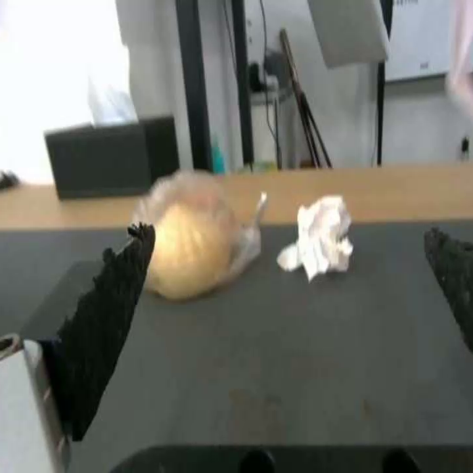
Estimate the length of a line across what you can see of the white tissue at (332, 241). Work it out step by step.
Real span ≈ 5.2 cm
Opposite edges: (298, 226), (352, 250)
Span in the image = sqrt((352 - 298)^2 + (250 - 226)^2) = 59 px
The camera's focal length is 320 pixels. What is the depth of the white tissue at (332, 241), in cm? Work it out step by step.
Distance from the camera = focal length * real span / span in the image = 320 * 5.2 / 59 = 28.2 cm
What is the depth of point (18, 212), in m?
0.571
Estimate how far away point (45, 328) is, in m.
0.075
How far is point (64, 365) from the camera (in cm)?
7.4
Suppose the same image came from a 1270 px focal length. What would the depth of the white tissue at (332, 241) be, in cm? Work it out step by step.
Distance from the camera = focal length * real span / span in the image = 1270 * 5.2 / 59 = 111.9 cm
